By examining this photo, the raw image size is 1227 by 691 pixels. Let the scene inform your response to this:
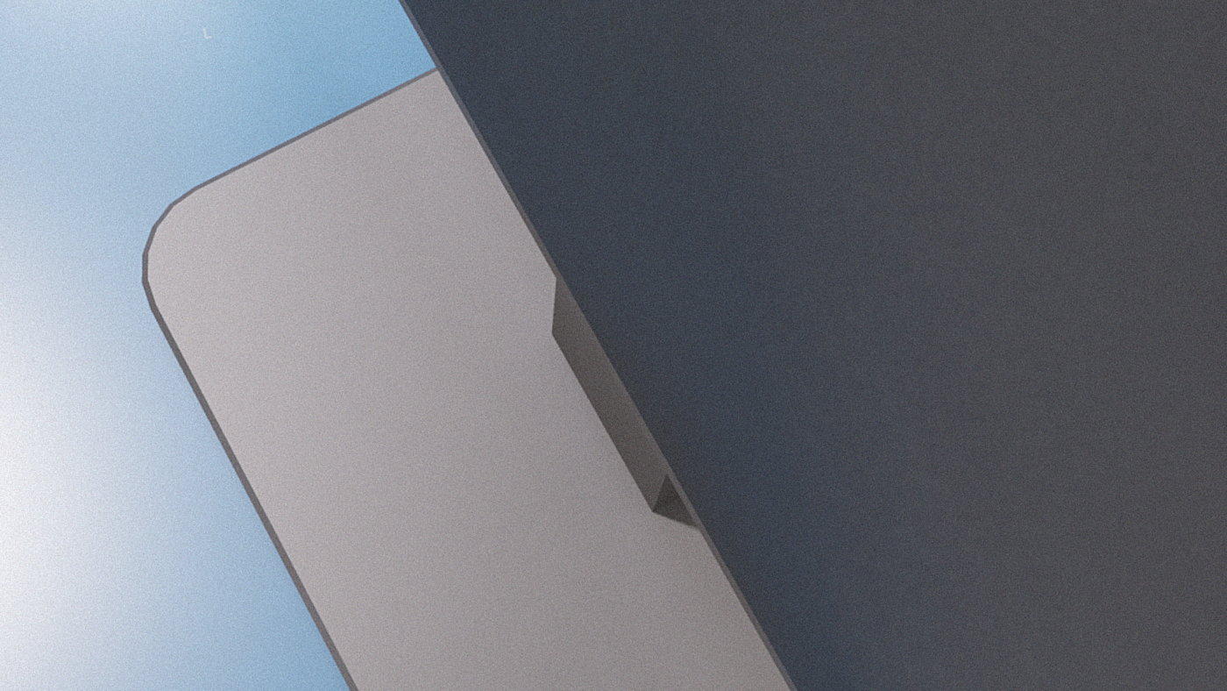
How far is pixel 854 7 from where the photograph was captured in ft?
0.738

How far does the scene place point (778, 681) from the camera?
1.879 ft

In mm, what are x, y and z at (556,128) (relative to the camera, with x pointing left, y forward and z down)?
(10, 397, -39)

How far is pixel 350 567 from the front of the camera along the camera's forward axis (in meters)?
0.575

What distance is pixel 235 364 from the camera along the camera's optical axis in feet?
1.925

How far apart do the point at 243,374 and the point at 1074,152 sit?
41.8cm

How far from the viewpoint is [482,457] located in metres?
0.584

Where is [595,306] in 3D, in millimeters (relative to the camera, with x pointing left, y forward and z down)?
(4, 449, -8)

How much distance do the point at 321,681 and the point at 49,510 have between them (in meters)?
0.085

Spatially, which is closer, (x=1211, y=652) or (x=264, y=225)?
(x=1211, y=652)

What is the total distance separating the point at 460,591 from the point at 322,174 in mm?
120

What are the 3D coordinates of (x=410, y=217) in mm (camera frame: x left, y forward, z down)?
(55, 599, -35)

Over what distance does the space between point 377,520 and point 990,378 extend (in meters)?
0.354

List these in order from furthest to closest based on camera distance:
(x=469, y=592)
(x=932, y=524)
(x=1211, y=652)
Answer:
(x=469, y=592)
(x=932, y=524)
(x=1211, y=652)

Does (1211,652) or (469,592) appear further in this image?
(469,592)

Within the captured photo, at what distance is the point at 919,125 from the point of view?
8.82 inches

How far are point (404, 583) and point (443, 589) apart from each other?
1.0 cm

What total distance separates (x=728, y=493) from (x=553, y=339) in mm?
184

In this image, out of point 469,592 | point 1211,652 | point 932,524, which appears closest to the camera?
point 1211,652

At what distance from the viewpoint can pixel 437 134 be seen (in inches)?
23.84

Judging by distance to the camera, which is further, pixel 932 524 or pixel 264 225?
pixel 264 225

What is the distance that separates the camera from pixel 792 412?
13.21 inches

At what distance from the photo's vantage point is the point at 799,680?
1.448ft
